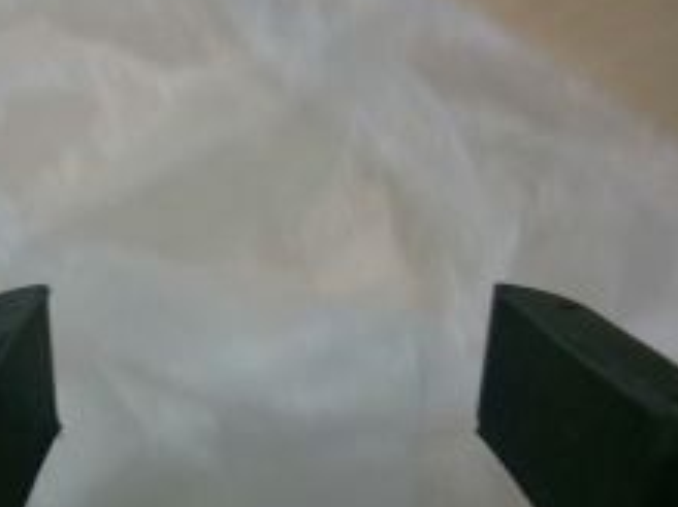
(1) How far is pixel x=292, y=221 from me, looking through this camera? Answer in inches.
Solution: 7 in, roughly.
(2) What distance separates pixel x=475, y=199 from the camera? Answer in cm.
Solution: Roughly 19 cm from the viewpoint.
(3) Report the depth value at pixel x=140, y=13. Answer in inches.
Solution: Pixel x=140, y=13 sits about 8 in away.
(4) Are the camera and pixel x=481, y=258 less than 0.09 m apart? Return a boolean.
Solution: False
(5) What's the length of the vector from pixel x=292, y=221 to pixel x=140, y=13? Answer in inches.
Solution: They're about 4 in apart.
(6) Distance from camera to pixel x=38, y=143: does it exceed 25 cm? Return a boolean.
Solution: False
